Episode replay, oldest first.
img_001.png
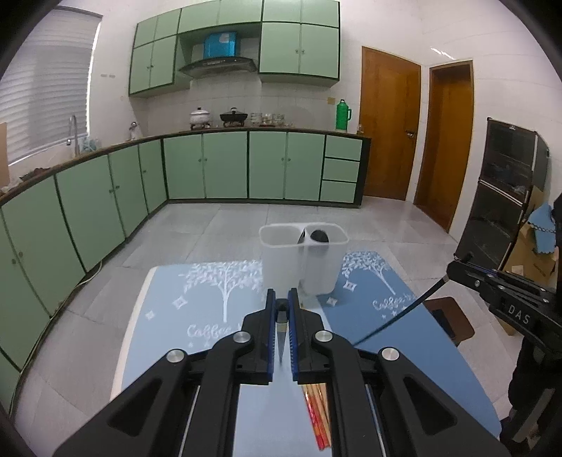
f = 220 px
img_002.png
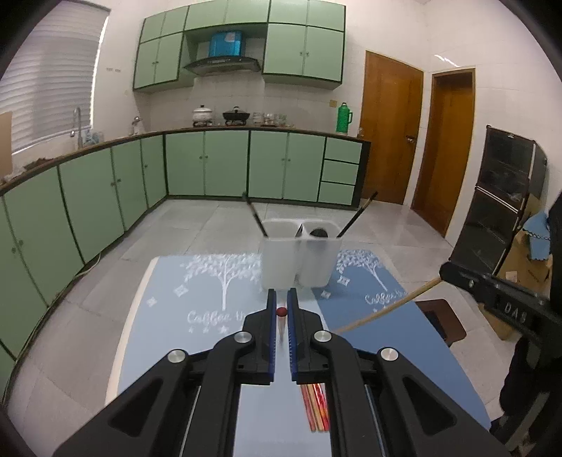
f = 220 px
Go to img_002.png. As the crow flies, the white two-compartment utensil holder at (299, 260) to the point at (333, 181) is 1.90 meters.
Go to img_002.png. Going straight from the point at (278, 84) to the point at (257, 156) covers 1.02 meters.
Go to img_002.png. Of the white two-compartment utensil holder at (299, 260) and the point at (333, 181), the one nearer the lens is the white two-compartment utensil holder at (299, 260).
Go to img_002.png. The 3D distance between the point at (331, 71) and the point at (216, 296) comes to 2.24 meters.
